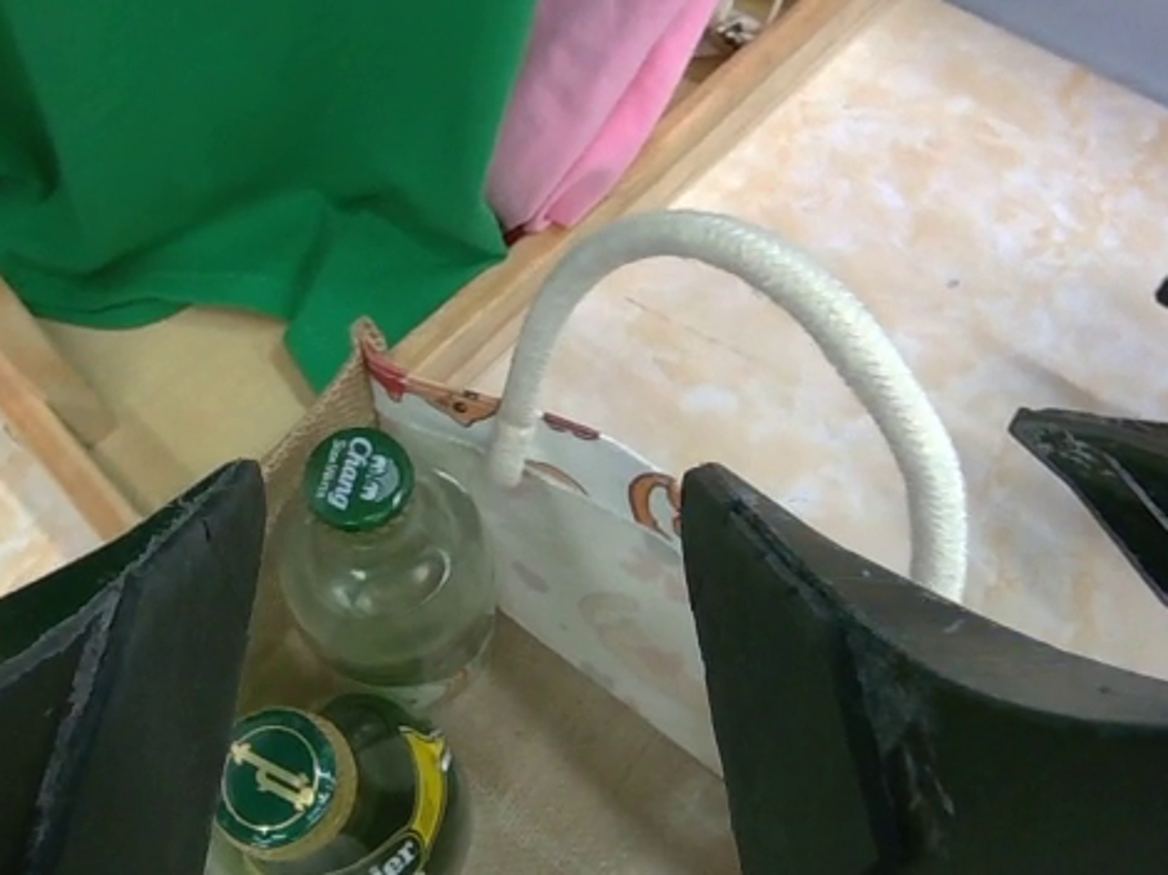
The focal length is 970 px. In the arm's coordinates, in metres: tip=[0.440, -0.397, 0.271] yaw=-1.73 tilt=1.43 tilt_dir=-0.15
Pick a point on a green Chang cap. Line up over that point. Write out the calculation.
Green Chang cap: at (359, 473)
Where the gripper would land: (515, 769)
Offset right in the image: about -0.032 m
Offset up in the image: about 0.038 m
Image right, in the arm's axes = (cos(yaw), sin(yaw)) = (cos(-1.73), sin(-1.73)) = (-0.159, -0.987)
Image up, in the arm's axes = (-sin(yaw), cos(yaw)) = (0.987, -0.159)
Move = offset right * image right + offset up * image up = -0.032 * (-0.159, -0.987) + 0.038 * (0.987, -0.159) = (0.043, 0.026) m
New position = tip + move = (0.440, -0.397) + (0.043, 0.026) = (0.483, -0.371) m
Distance to move = sqrt(0.043^2 + 0.026^2) = 0.050 m
Lined up before the move (within 0.02 m)? 0.050 >= 0.02, so no
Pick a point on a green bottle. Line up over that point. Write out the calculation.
Green bottle: at (386, 568)
Where the gripper would land: (515, 769)
Offset right in the image: about -0.030 m
Offset up in the image: about 0.028 m
Image right, in the arm's axes = (cos(yaw), sin(yaw)) = (cos(-1.73), sin(-1.73)) = (-0.159, -0.987)
Image up, in the arm's axes = (-sin(yaw), cos(yaw)) = (0.987, -0.159)
Move = offset right * image right + offset up * image up = -0.030 * (-0.159, -0.987) + 0.028 * (0.987, -0.159) = (0.032, 0.025) m
New position = tip + move = (0.440, -0.397) + (0.032, 0.025) = (0.472, -0.372) m
Distance to move = sqrt(0.032^2 + 0.025^2) = 0.041 m
Lined up before the move (within 0.02 m)? 0.041 >= 0.02, so no
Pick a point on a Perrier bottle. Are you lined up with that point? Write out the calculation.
Perrier bottle: at (341, 804)
Where the gripper would land: (515, 769)
Offset right in the image: about -0.030 m
Offset up in the image: about -0.036 m
Image right, in the arm's axes = (cos(yaw), sin(yaw)) = (cos(-1.73), sin(-1.73)) = (-0.159, -0.987)
Image up, in the arm's axes = (-sin(yaw), cos(yaw)) = (0.987, -0.159)
Move = offset right * image right + offset up * image up = -0.030 * (-0.159, -0.987) + (-0.036) * (0.987, -0.159) = (-0.031, 0.035) m
New position = tip + move = (0.440, -0.397) + (-0.031, 0.035) = (0.409, -0.362) m
Distance to move = sqrt((-0.031)^2 + 0.035^2) = 0.047 m
Lined up (within 0.02 m)? 0.047 >= 0.02, so no
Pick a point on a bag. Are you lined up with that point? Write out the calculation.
Bag: at (585, 737)
Where the gripper would land: (515, 769)
Offset right in the image: about 0.026 m
Offset up in the image: about 0.011 m
Image right, in the arm's axes = (cos(yaw), sin(yaw)) = (cos(-1.73), sin(-1.73)) = (-0.159, -0.987)
Image up, in the arm's axes = (-sin(yaw), cos(yaw)) = (0.987, -0.159)
Move = offset right * image right + offset up * image up = 0.026 * (-0.159, -0.987) + 0.011 * (0.987, -0.159) = (0.007, -0.027) m
New position = tip + move = (0.440, -0.397) + (0.007, -0.027) = (0.447, -0.424) m
Distance to move = sqrt(0.007^2 + (-0.027)^2) = 0.028 m
Lined up (within 0.02 m)? 0.028 >= 0.02, so no
